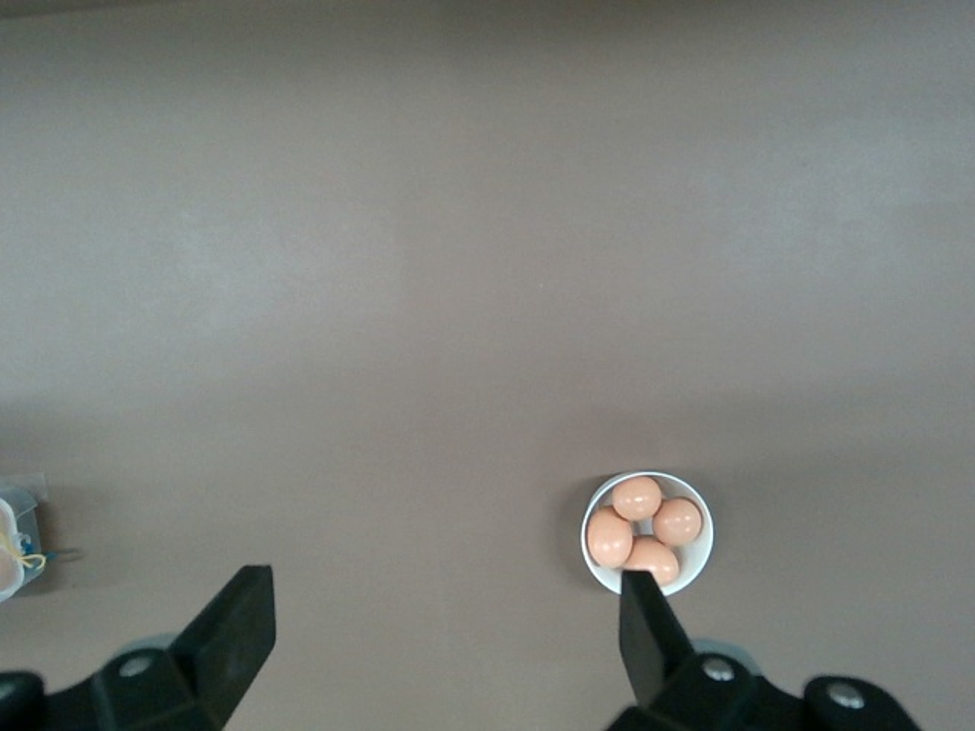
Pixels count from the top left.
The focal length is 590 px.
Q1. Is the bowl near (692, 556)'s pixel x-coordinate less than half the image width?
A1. no

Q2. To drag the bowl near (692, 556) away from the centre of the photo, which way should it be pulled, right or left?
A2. right

